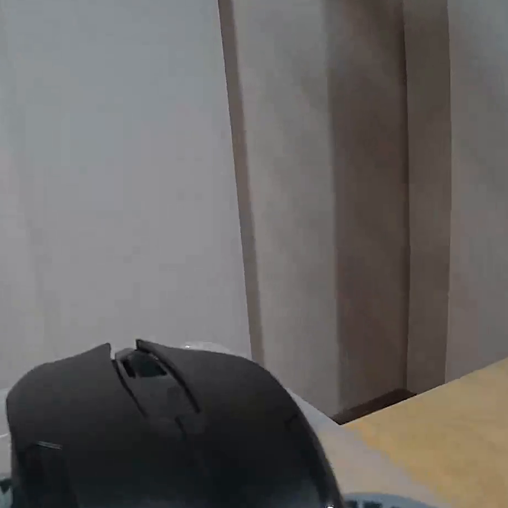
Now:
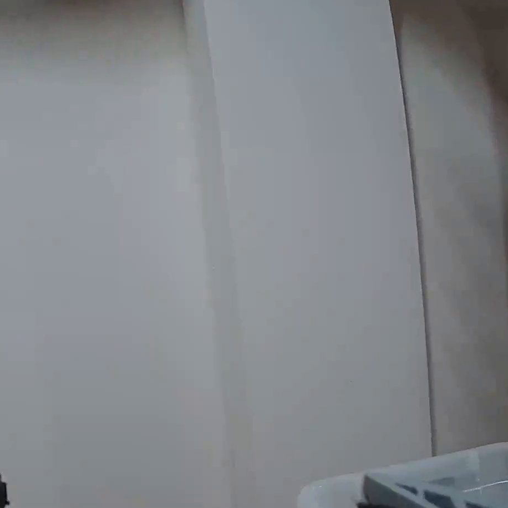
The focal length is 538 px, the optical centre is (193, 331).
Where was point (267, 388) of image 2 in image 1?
[76, 271]
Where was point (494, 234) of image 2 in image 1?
[318, 101]
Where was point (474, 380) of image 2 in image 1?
[297, 250]
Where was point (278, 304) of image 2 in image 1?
[81, 181]
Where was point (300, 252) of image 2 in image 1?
[101, 122]
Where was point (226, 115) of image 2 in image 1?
out of view
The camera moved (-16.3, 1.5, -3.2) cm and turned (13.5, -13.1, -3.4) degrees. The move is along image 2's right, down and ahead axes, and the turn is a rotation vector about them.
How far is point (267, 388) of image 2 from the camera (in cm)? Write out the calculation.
Match in image 1: (76, 271)
Lens distortion: small
With the camera's turn undone = (76, 271) rotated by (-13.5, 13.1, 3.4) degrees = (201, 396)
Disparity in x = 201 - 267 = -66 px
Pixels from centre = 201 - 193 = 8 px
Depth = (focal length * move right - pixels from centre * move ahead) / disparity = (538 * (-16.3) - 8 * (-3.2)) / (-66) = (-8769.4 - (-25.6)) / (-66) = -8743.8 / (-66) = 132.5 cm
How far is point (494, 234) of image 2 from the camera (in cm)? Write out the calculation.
Match in image 1: (318, 101)
Lens distortion: too large to triangulate
Depth by eye: about 162.4 cm
